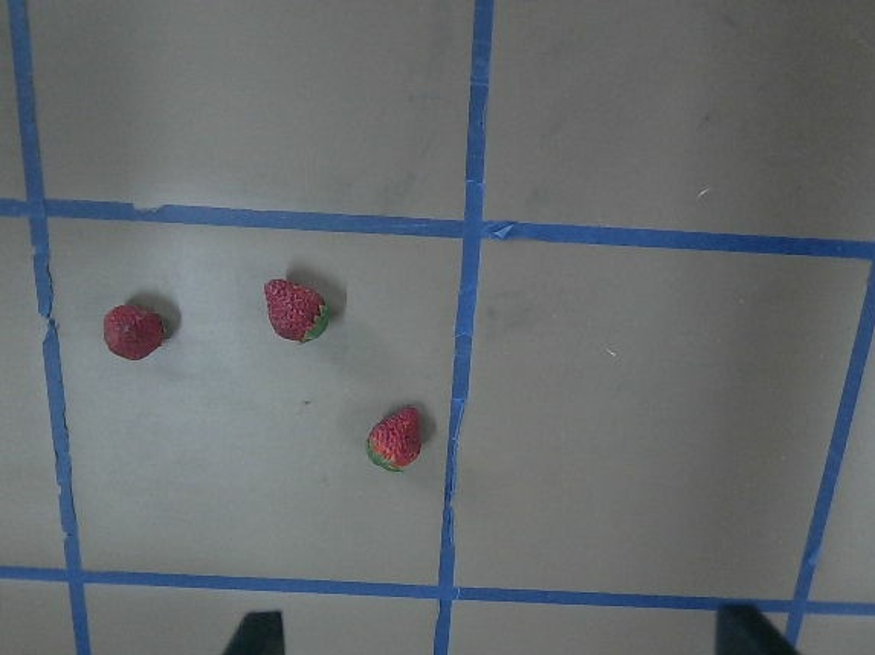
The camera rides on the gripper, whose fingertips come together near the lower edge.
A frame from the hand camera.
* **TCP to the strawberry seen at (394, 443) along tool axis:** 24.6 cm
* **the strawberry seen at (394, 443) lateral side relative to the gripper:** Left
